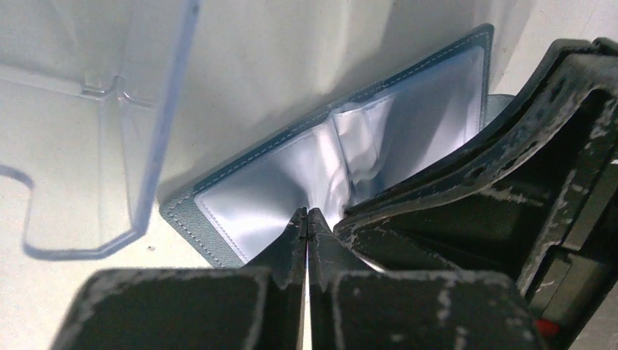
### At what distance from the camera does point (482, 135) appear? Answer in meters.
0.126

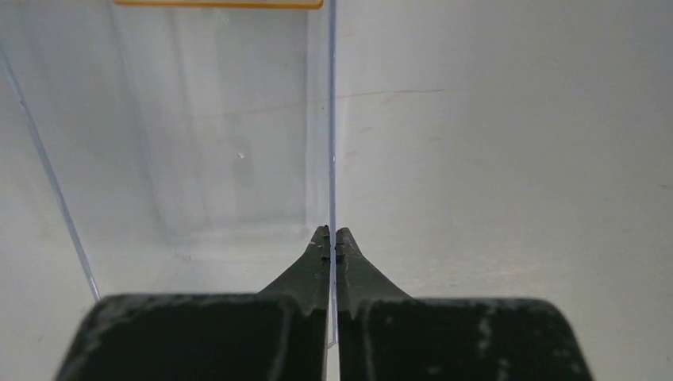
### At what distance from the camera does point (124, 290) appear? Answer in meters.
0.218

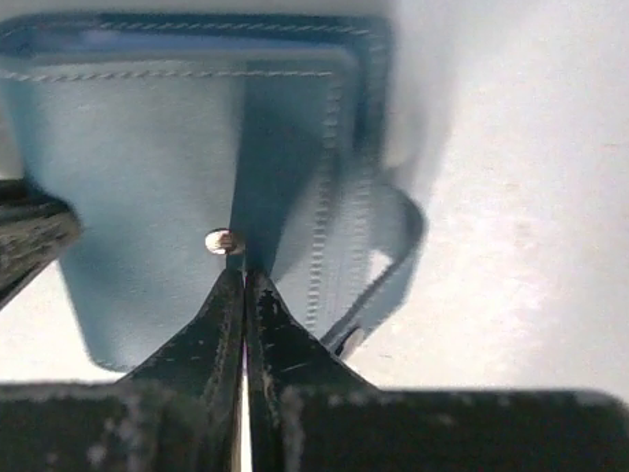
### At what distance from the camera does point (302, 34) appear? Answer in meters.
0.111

